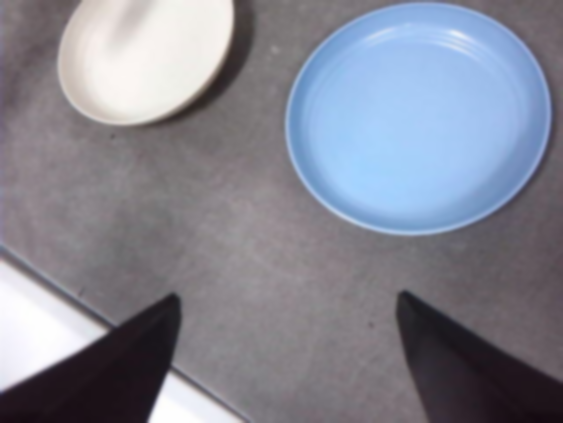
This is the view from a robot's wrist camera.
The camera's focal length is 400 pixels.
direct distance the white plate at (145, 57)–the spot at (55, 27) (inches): 6.0
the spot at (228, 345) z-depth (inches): 13.0
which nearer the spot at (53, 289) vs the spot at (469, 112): spot at (469, 112)
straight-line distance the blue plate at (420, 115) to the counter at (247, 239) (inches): 7.2
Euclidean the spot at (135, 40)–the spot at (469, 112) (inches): 13.9
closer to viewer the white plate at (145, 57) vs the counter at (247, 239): counter
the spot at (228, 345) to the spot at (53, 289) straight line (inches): 7.5
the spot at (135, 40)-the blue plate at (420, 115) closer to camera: blue plate at (420, 115)
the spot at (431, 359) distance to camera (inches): 3.9
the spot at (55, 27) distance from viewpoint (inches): 19.1
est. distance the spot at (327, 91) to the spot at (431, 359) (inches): 11.9
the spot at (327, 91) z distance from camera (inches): 14.3
